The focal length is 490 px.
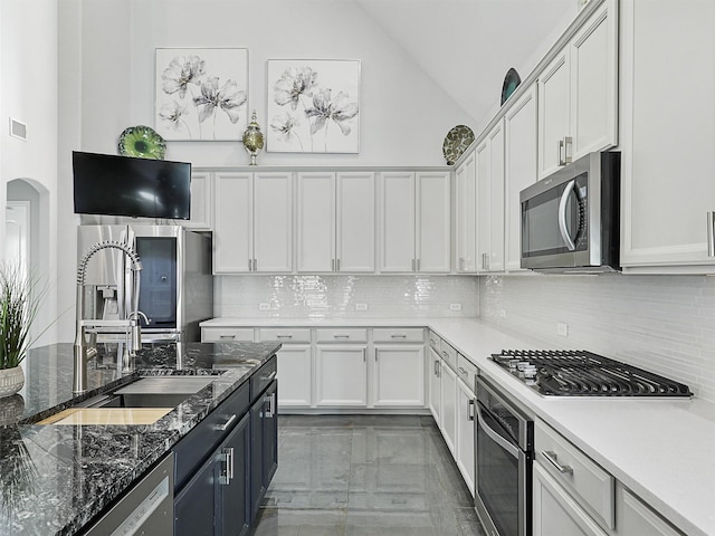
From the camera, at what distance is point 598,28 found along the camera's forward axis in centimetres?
186

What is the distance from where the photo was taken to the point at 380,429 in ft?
14.1

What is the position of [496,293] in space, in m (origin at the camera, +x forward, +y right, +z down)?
(4.56, 1.28, 0.23)

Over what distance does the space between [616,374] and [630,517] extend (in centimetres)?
104

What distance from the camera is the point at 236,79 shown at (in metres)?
5.15

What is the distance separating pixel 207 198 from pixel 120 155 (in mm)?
913

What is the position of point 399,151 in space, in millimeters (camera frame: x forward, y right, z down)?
(5176, 439, -1222)

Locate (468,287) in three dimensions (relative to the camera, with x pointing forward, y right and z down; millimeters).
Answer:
(5199, 1169, 206)

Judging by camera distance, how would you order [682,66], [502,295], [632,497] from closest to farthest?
[632,497] → [682,66] → [502,295]

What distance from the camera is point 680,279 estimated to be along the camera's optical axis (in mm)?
1884

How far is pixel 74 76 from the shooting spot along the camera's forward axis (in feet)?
15.8

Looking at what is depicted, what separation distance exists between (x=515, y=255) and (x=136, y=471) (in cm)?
237

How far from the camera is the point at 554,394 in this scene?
1729 millimetres

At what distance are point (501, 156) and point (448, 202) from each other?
1.63m

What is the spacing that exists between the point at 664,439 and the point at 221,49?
5.21 m

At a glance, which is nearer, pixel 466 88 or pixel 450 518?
pixel 450 518

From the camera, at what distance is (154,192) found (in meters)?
4.50

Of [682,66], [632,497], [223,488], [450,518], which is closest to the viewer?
[632,497]

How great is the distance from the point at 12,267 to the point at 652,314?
4.83 meters

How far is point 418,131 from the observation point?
16.9 ft

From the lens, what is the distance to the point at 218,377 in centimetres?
214

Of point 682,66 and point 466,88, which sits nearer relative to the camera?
point 682,66
